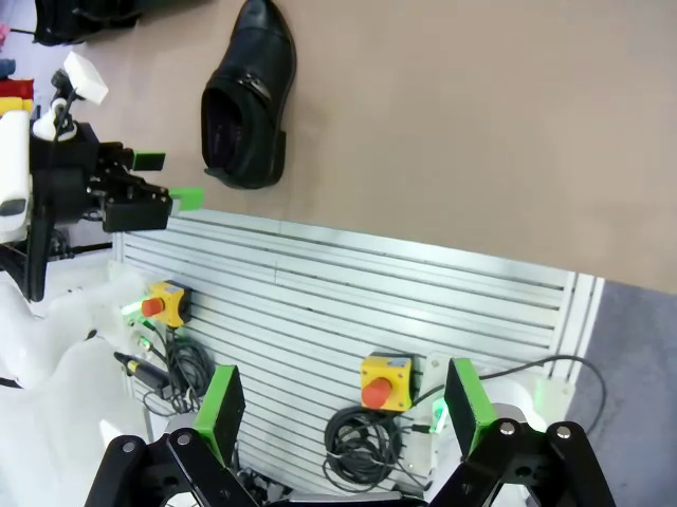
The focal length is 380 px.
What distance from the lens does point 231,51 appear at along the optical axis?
16.61 inches

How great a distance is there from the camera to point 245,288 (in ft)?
2.369

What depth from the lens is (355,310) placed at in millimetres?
630

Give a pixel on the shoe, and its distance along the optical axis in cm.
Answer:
(249, 95), 40.5 cm

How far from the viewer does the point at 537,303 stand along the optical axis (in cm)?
50.6

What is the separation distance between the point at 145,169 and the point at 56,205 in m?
0.152

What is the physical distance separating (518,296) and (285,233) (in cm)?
39.6

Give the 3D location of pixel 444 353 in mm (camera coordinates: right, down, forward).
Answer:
(166, 146, 575)

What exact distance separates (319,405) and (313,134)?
488mm

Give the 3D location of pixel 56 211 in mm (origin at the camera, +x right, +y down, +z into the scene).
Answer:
(-228, -39, 252)

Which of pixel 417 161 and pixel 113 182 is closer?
pixel 113 182

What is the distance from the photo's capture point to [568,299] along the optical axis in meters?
0.486

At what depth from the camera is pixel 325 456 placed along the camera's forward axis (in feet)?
2.333

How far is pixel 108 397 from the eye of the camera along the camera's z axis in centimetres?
176.5

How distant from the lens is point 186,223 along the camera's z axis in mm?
767

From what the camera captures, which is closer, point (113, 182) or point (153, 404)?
point (113, 182)

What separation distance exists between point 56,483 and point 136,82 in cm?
203.5

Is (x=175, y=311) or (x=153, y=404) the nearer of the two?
(x=175, y=311)
